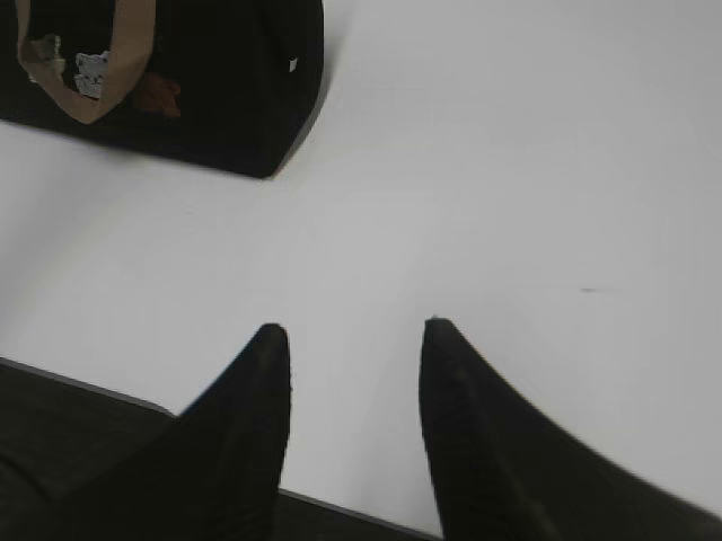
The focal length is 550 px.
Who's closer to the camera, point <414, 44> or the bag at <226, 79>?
the bag at <226, 79>
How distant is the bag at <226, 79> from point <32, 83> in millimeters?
168 mm
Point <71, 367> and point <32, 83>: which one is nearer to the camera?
point <71, 367>
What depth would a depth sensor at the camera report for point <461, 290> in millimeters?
388 mm
